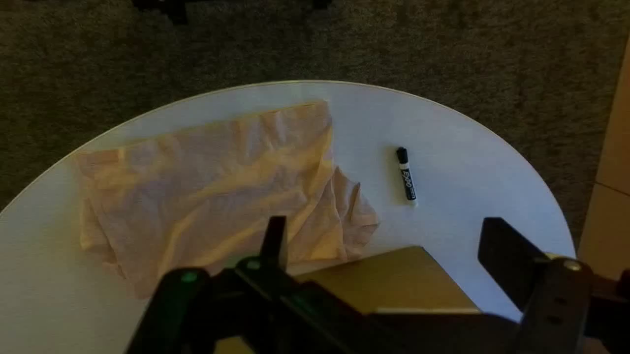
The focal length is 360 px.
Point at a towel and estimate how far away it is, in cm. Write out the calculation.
Pixel: (216, 186)
Opposite edges: (81, 227), (346, 177)
Size in pixels = √((346 − 81)² + (227 − 177)²) = 270 px
True size ≈ 44.2 cm
Distance = focal length × true size ÷ size in pixels = 360 × 44.2 ÷ 270 = 58.9 cm
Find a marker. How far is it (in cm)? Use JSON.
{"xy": [407, 177], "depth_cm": 65.4}
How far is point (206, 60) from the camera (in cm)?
119.1
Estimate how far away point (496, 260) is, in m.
0.147
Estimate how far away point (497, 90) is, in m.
1.420
